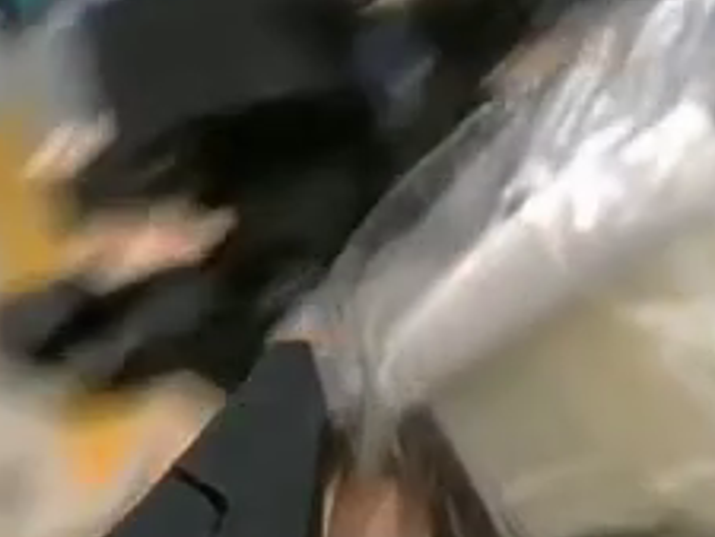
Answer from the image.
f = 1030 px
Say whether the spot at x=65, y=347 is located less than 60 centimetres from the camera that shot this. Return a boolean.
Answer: true
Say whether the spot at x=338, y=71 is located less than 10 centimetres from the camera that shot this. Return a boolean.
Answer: false
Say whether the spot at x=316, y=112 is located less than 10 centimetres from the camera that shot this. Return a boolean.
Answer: false
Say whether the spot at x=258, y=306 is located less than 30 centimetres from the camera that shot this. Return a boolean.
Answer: true
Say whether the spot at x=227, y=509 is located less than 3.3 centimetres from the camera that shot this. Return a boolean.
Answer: false
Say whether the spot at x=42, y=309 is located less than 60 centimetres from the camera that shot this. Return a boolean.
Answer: true
